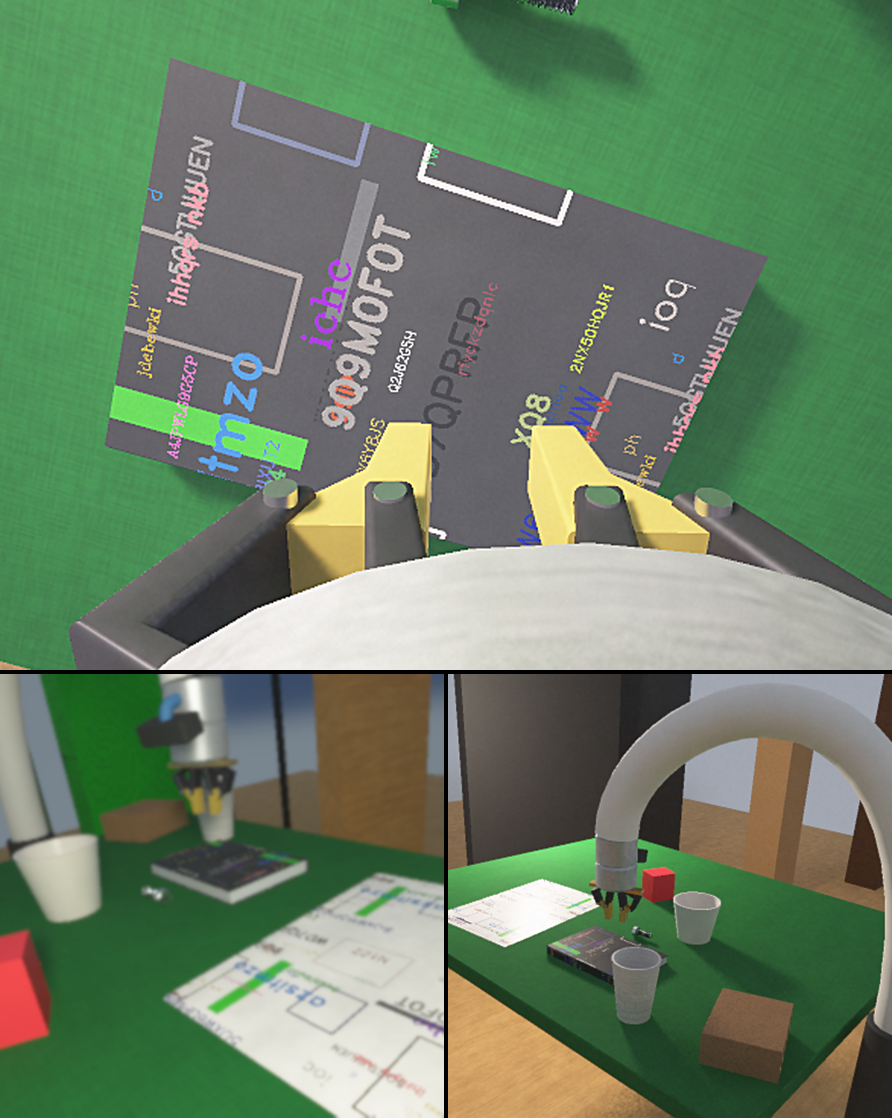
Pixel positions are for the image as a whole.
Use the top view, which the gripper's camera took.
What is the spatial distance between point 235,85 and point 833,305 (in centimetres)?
19.9

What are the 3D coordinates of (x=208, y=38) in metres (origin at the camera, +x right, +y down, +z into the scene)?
(-0.070, -0.088, 0.149)

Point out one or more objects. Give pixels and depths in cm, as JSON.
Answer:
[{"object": "book", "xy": [400, 309], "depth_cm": 15.5}]

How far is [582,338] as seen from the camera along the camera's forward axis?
158mm

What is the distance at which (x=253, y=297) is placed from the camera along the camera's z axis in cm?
15.4

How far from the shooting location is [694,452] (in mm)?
187

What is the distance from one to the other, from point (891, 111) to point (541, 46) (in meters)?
0.11

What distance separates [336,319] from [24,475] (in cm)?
13.7

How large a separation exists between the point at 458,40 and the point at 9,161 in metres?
0.14

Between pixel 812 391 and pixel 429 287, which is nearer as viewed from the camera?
pixel 429 287

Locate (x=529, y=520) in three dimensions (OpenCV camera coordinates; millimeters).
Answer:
(28, 63, 176)

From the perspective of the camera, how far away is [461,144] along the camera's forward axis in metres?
0.16

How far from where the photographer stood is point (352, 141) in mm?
142

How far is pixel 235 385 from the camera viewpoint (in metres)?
0.16

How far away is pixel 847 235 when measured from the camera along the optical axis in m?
0.17

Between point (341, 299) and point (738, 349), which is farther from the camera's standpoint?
point (738, 349)

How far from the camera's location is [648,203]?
0.535 feet
